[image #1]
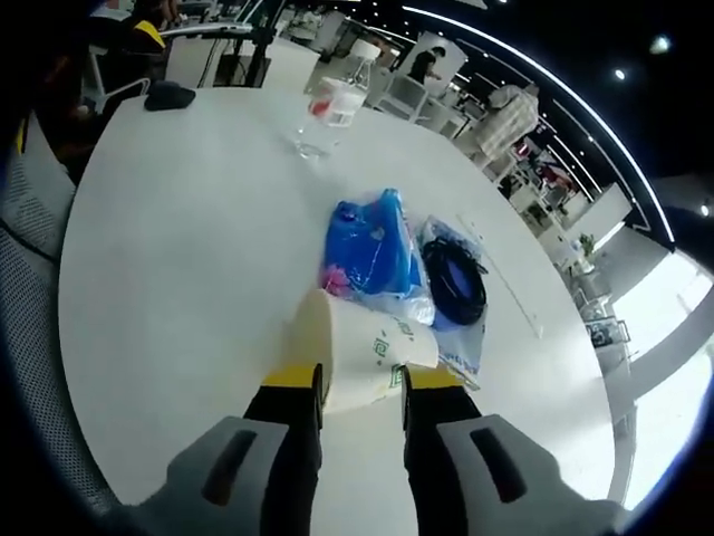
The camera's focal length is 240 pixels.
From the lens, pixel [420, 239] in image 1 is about 29.2 cm away.
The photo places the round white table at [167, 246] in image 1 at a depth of 14.2 cm.
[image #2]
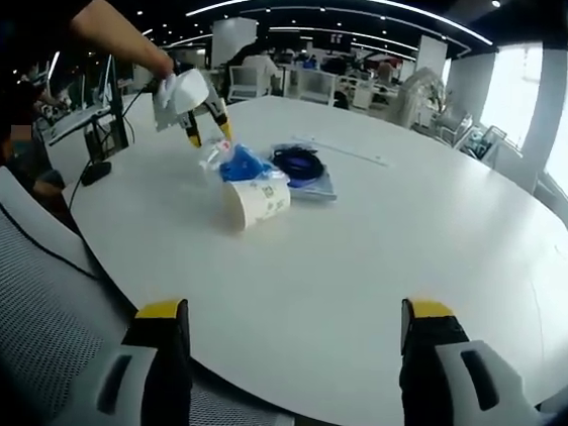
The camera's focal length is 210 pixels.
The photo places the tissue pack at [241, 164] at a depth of 41.1 cm.
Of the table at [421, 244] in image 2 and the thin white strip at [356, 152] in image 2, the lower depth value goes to the table.
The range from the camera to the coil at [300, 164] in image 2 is 44.0 cm.
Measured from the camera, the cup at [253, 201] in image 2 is 28.4 cm away.
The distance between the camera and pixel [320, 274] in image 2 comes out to 25.8 cm.
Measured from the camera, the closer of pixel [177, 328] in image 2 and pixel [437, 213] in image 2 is pixel [177, 328] in image 2.
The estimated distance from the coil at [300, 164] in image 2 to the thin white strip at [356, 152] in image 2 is 22.0 cm.
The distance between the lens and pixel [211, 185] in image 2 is 39.3 cm.
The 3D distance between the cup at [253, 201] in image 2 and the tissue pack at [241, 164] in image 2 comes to 15.7 cm.
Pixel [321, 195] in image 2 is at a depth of 37.0 cm.
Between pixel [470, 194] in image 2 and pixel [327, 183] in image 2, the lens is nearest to pixel [327, 183] in image 2.
